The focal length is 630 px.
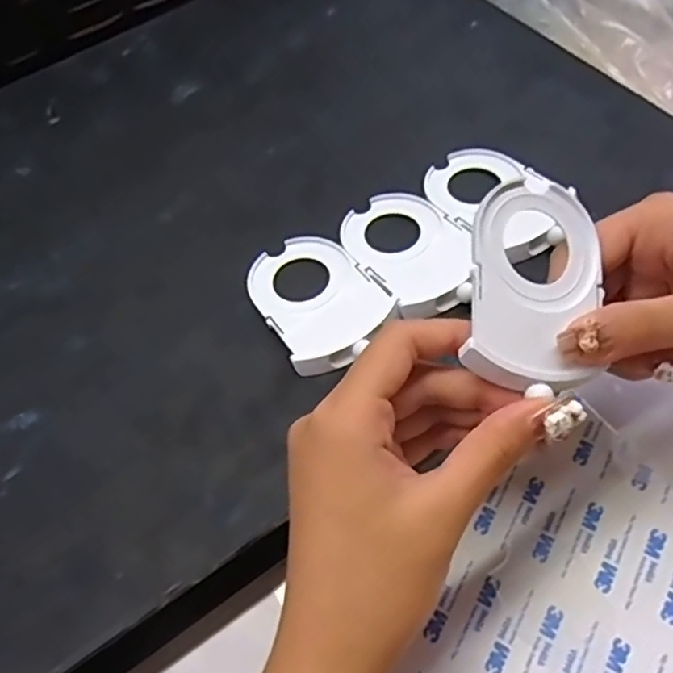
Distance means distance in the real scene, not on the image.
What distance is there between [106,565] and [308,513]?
0.330 ft

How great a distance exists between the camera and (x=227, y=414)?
0.283 meters

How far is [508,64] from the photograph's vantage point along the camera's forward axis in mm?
396

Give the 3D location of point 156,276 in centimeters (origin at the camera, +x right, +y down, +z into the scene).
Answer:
(-9.3, -3.1, 32.9)

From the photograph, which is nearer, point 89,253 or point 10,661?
point 10,661

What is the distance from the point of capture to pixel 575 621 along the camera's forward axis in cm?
26.6

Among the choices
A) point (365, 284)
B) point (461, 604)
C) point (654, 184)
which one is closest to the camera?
point (461, 604)

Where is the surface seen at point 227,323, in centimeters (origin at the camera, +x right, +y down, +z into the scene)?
(-5.3, -0.6, 30.7)

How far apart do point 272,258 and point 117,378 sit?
0.097 m

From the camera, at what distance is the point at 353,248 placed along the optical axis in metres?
0.327

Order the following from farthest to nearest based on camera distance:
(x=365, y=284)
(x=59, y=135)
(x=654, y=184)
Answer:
(x=59, y=135) > (x=654, y=184) > (x=365, y=284)

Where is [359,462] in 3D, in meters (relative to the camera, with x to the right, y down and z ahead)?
(0.007, 0.041, 0.204)

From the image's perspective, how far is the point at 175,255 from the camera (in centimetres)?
33.6

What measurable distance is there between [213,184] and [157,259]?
6.0 cm

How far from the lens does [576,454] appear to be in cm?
30.3

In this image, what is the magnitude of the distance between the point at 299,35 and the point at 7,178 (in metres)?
0.213

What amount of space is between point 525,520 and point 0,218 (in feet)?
1.069

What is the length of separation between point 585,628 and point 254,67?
14.73 inches

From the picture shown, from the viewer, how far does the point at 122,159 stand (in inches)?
15.02

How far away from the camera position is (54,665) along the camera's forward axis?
236 mm

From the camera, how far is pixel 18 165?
1.266 feet

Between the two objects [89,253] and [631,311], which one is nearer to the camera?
[631,311]

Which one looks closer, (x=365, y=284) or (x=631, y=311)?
(x=631, y=311)
